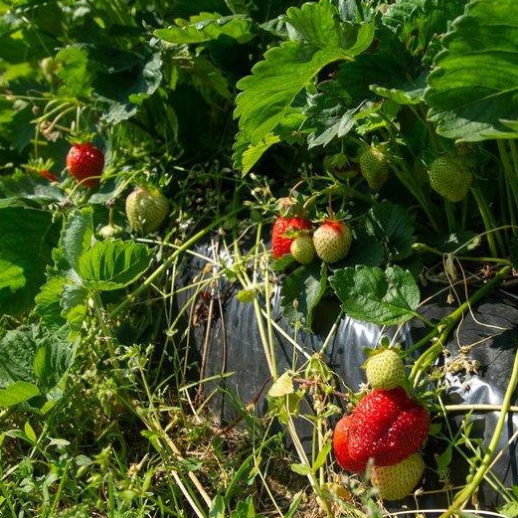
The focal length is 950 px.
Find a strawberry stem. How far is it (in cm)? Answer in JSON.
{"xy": [498, 429], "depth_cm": 41.3}
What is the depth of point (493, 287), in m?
0.51
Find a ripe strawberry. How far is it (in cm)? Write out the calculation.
Pixel: (387, 428)
Edge pixels: (338, 459), (418, 404)
Size in pixels = √((418 - 338)² + (459 - 404)²) = 97 px
Physical size ≈ 4.4 cm
Distance = focal length · physical size / size in pixels = 950 · 4.4 / 97 = 43.1 cm
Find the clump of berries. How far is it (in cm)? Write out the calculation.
Pixel: (385, 429)
Edge pixels: (383, 339), (386, 499)
Size in pixels = √((386 - 383)² + (499 - 339)²) = 160 px
Physical size ≈ 7.3 cm
Distance = focal length · physical size / size in pixels = 950 · 7.3 / 160 = 43.3 cm
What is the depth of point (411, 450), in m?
0.44
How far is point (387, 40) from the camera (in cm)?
46.3
